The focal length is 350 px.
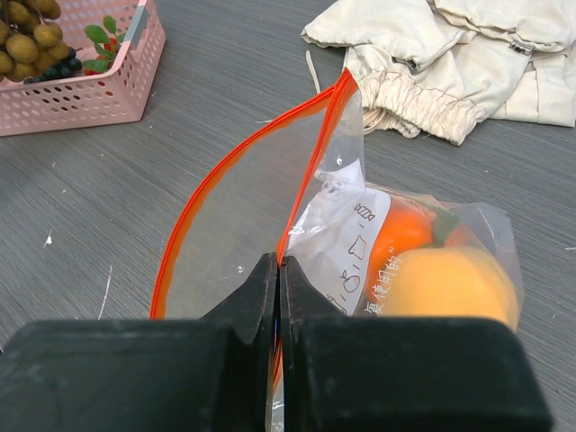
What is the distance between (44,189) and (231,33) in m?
0.355

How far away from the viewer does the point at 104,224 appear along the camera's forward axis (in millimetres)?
403

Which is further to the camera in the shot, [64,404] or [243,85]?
[243,85]

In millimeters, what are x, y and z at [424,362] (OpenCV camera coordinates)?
(13, 13, 32)

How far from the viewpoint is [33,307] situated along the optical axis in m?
0.364

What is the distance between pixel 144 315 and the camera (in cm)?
34.0

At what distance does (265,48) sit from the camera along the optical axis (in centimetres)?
52.0

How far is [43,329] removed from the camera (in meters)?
0.034

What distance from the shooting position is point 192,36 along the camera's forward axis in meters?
0.567

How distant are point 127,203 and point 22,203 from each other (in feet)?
0.485

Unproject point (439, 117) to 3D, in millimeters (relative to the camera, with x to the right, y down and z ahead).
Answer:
(168, -110, 378)

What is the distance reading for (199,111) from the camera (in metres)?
0.474

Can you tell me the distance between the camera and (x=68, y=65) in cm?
53.7

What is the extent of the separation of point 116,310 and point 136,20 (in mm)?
370

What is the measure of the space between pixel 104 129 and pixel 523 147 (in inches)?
20.31

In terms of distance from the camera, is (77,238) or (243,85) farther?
(243,85)

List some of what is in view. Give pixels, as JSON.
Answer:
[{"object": "zip-top bag", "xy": [243, 225]}]

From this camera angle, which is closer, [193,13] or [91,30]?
[91,30]
